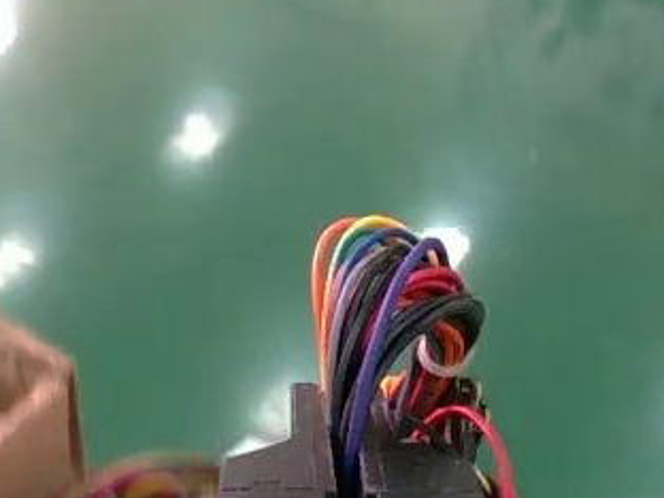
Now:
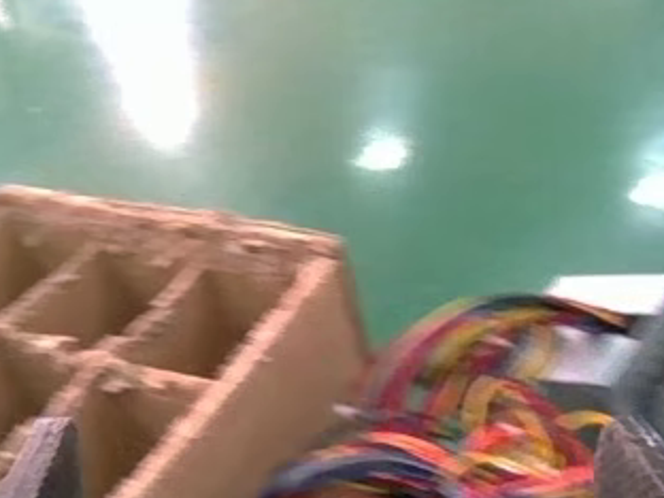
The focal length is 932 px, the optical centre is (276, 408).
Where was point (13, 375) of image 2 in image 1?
out of view
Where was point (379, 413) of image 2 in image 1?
out of view
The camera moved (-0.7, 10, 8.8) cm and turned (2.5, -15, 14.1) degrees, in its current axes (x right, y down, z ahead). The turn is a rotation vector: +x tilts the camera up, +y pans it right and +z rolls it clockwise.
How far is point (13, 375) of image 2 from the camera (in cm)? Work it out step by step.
Same point in image 1: out of view, so can't triangulate
Depth ≈ 53.6 cm
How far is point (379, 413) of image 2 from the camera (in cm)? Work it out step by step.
Same point in image 1: out of view, so can't triangulate
Depth ≈ 44.1 cm
